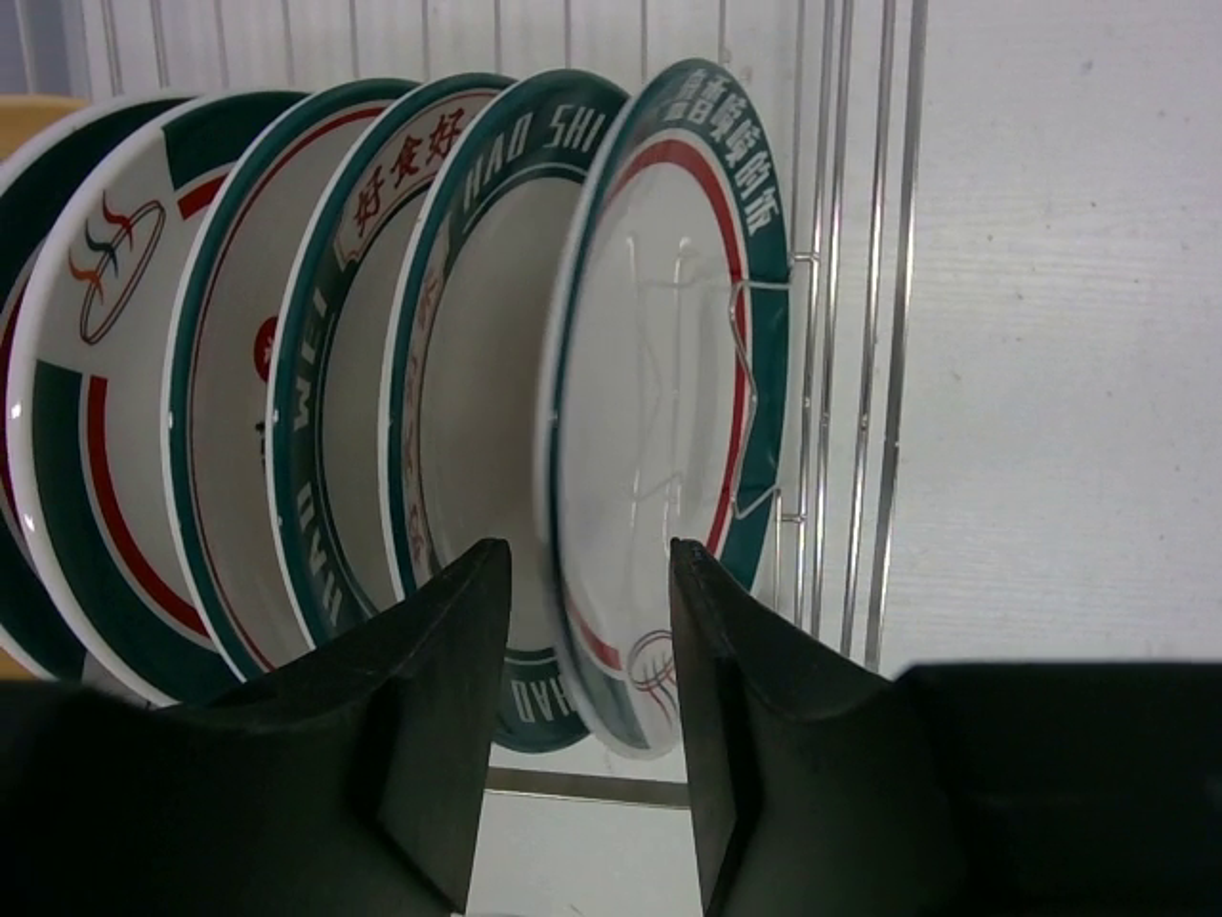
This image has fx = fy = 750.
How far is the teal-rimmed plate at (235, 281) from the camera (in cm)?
17.2
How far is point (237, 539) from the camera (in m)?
0.174
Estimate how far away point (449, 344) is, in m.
0.174
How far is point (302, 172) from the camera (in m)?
0.177
